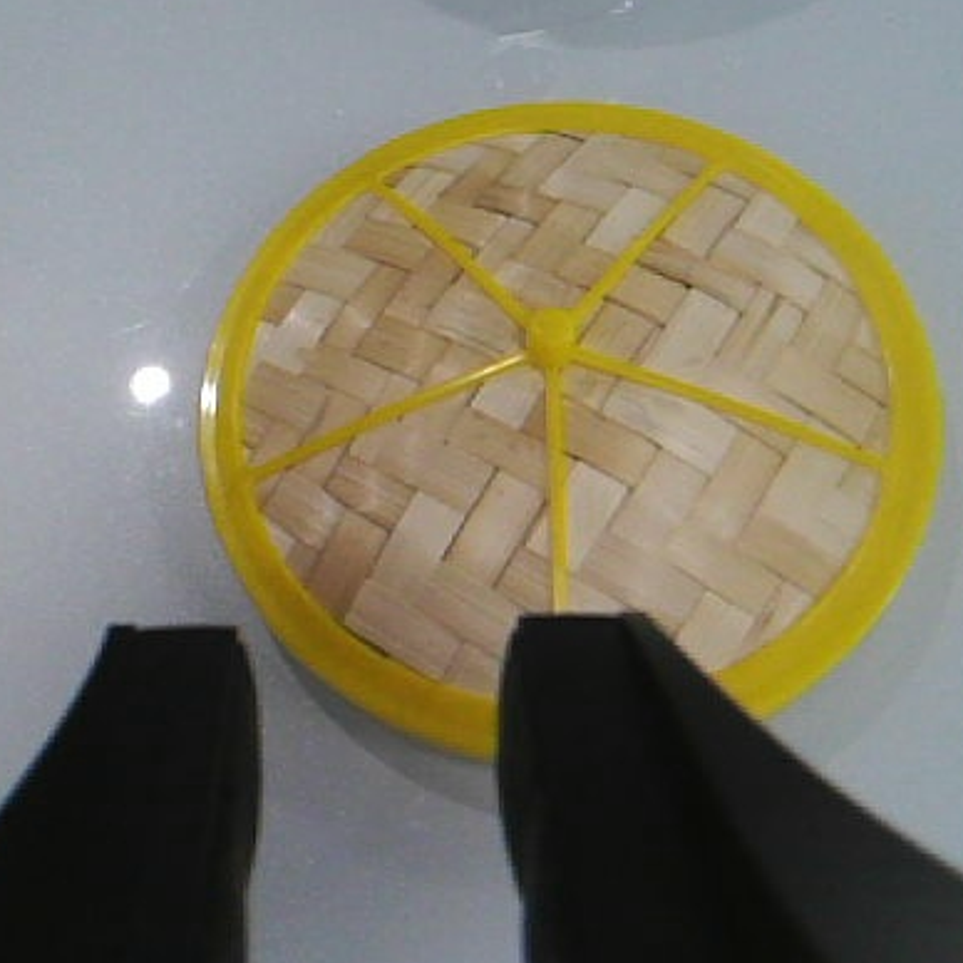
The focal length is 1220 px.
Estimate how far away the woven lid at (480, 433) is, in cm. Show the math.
Real size ~ 21.7 cm
Edge pixels: (206, 476), (929, 363)
Size in pixels = sqrt((929 - 206)**2 + (476 - 363)**2) = 732 px
Depth = focal length * real size / size in pixels = 1220 * 21.7 / 732 = 36.2 cm
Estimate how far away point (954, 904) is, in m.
0.067
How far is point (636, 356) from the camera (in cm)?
35.1
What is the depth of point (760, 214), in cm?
38.4
